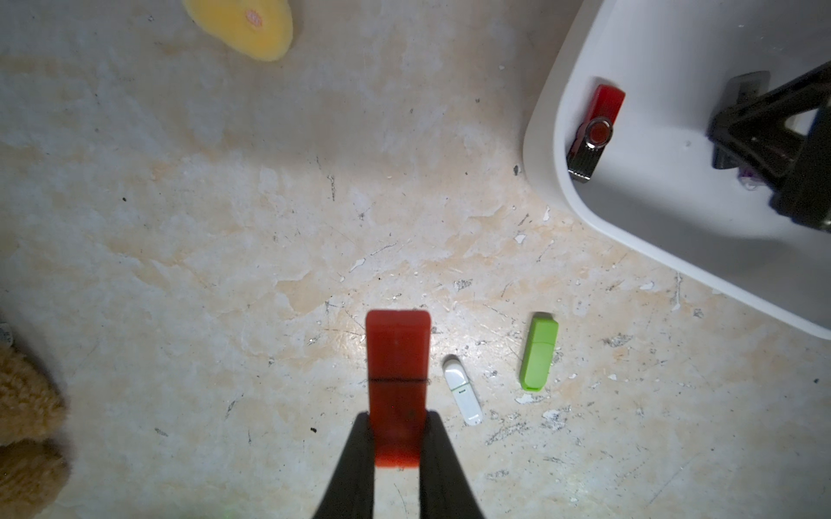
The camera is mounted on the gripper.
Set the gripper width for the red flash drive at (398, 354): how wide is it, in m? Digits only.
0.015
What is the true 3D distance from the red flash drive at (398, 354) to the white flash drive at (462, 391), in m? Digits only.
0.187
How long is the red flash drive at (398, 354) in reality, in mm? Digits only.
41
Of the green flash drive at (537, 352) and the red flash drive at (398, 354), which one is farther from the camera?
green flash drive
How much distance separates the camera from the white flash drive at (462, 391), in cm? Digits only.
23.5
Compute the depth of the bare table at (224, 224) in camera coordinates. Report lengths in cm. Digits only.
21.0
